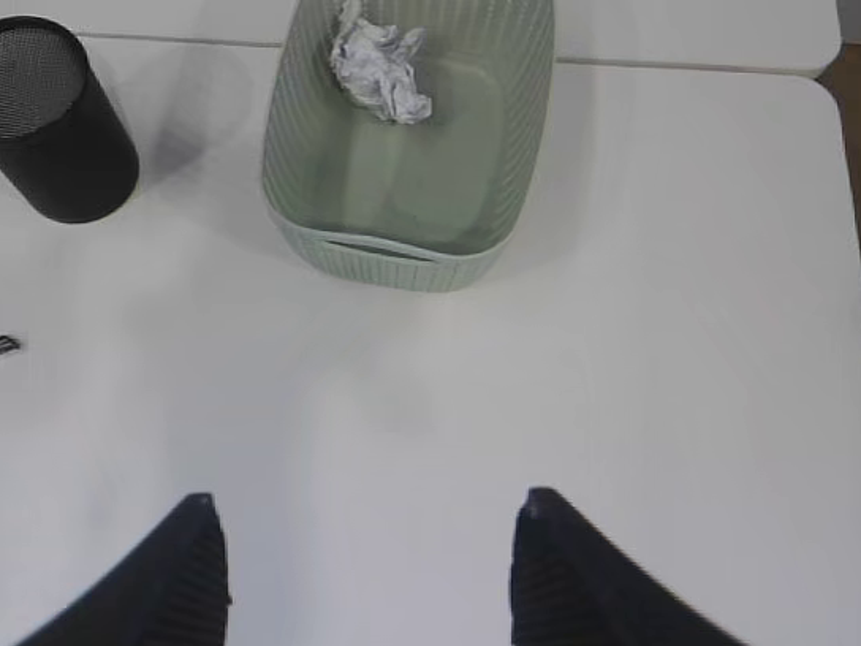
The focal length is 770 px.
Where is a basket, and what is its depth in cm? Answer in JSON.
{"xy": [382, 205], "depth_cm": 52.5}
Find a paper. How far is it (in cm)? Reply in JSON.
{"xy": [372, 67], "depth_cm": 49.2}
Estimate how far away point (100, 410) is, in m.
0.483
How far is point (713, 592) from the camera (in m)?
0.449
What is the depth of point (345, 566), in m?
0.455
